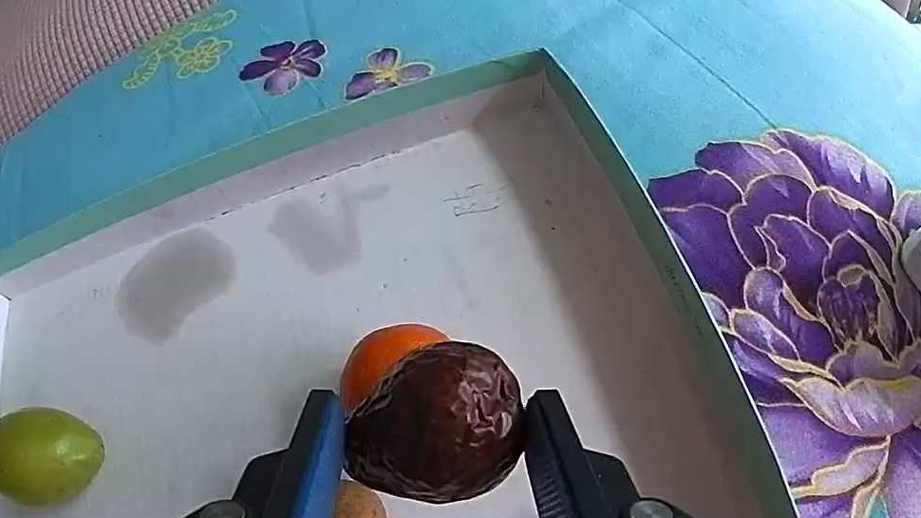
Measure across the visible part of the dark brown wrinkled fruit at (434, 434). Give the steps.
True size: about 3.1 cm
Endpoints: (434, 344), (434, 502)
Size in the image = 502 - 344 = 158 px
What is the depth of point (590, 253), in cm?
20.2
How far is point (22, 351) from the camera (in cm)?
23.0
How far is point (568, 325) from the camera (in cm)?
19.1
